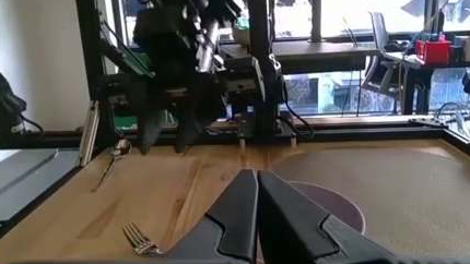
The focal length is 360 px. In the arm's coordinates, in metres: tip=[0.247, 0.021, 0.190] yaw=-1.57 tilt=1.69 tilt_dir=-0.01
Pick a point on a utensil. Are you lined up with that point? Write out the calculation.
Utensil: pixel (145, 248)
Where the gripper would land if lowered straight down: below the image
Offset right in the image ≈ -0.119 m
Offset up in the image ≈ 0.265 m
Image right, in the arm's axes = (cos(yaw), sin(yaw)) = (cos(-1.57), sin(-1.57)) = (0.001, -1.000)
Image up, in the arm's axes = (-sin(yaw), cos(yaw)) = (1.000, 0.001)
Move = offset right × image right + offset up × image up = -0.119 × (0.001, -1.000) + 0.265 × (1.000, 0.001) = (0.265, 0.119) m
New position = tip + move = (0.247, 0.021) + (0.265, 0.119) = (0.512, 0.140) m
Length of the move = √(0.265² + 0.119²) = 0.290 m
Lined up (within 0.02 m)? 0.290 ≥ 0.02, so no
